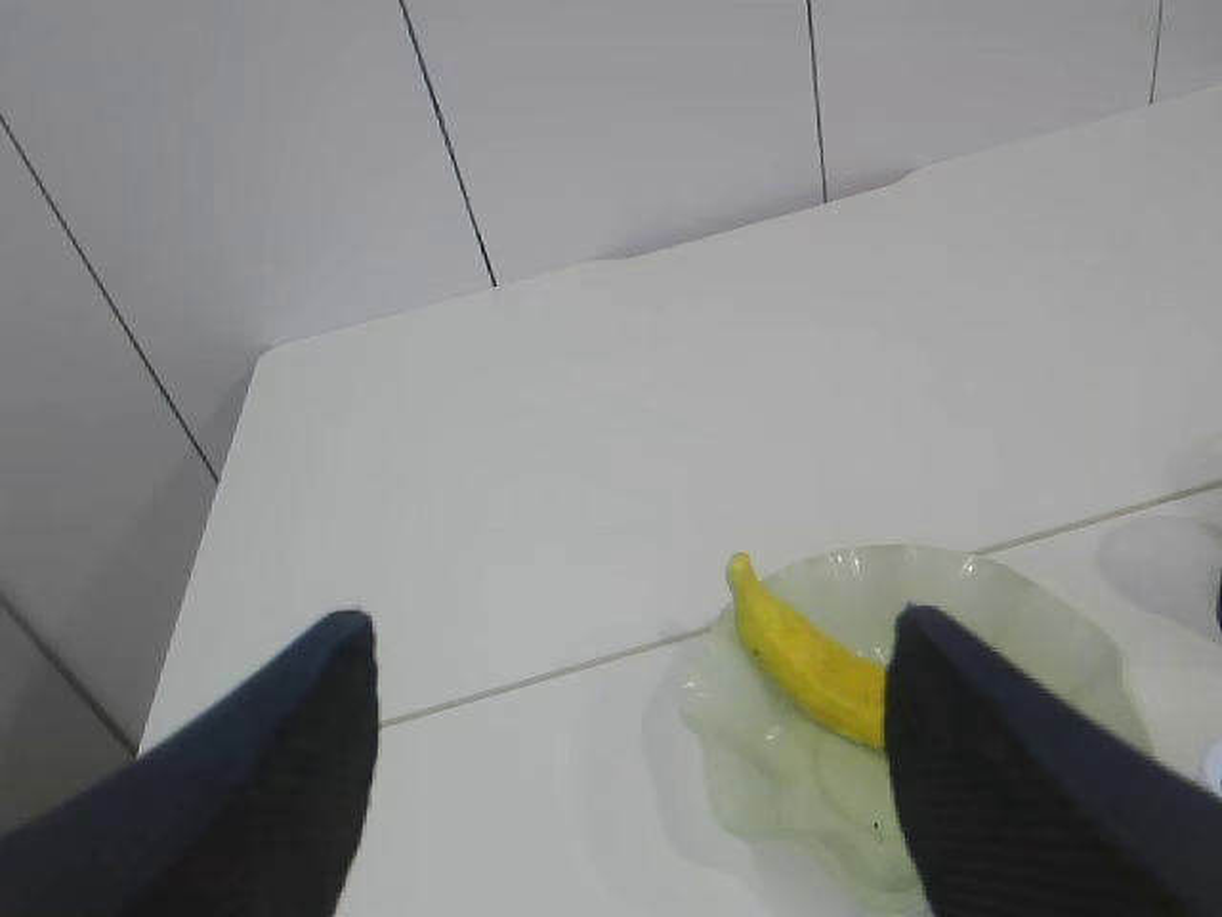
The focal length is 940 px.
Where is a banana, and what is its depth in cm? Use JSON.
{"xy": [837, 686], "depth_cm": 50.9}
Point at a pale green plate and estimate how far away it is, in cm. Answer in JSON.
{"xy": [787, 782], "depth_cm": 50.1}
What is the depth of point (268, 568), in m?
0.764
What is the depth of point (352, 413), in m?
0.943
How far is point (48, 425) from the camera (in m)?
1.120
